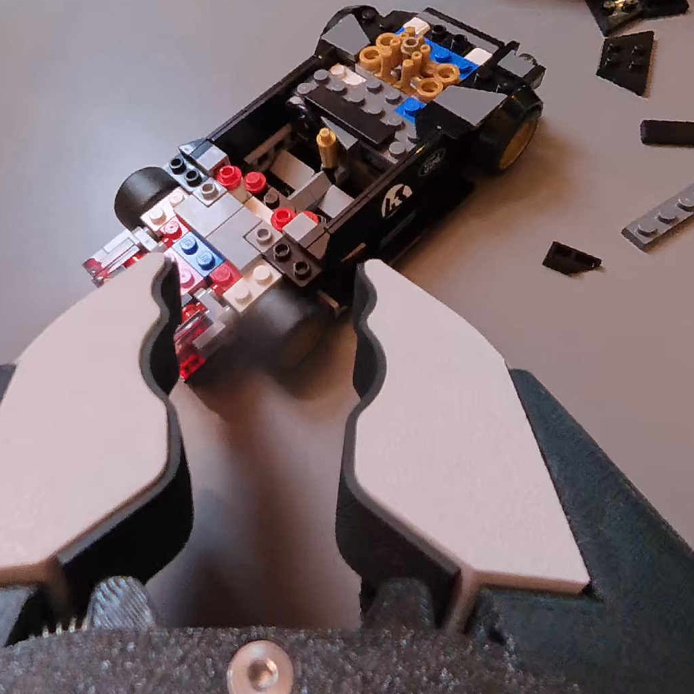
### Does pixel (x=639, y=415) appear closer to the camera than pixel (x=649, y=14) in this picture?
Yes

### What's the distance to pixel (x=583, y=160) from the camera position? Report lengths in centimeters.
19.2

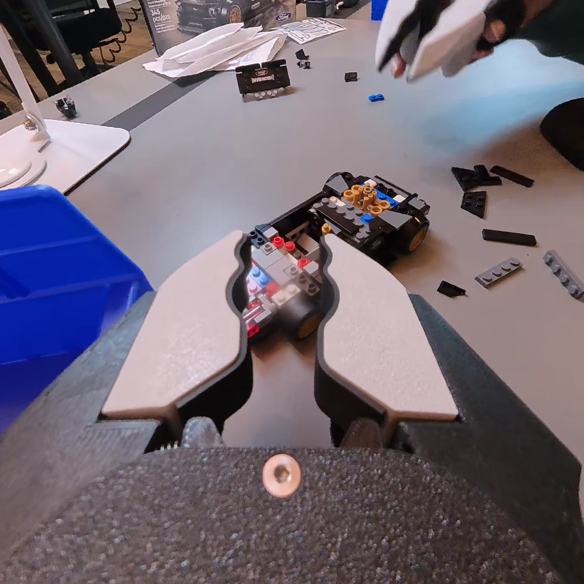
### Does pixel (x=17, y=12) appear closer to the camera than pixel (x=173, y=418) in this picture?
No

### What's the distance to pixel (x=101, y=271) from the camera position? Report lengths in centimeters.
14.8

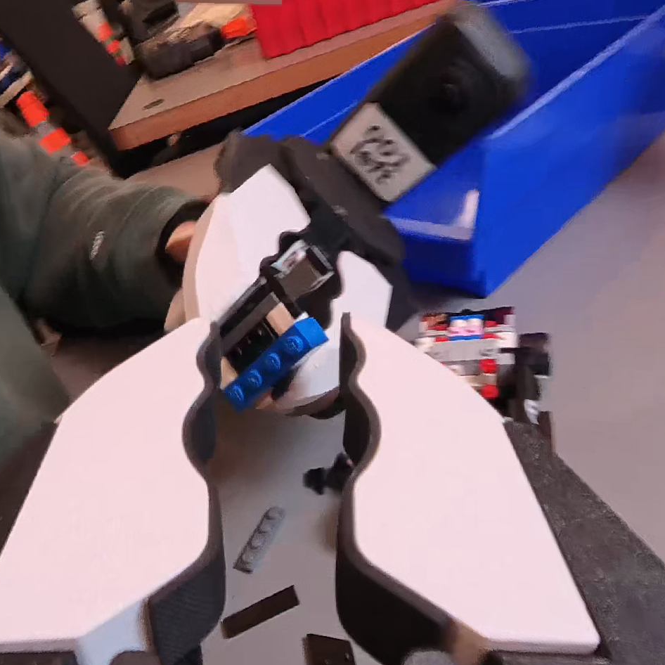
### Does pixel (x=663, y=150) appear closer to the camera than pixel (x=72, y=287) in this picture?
No

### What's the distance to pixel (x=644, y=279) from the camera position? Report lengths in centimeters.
34.2

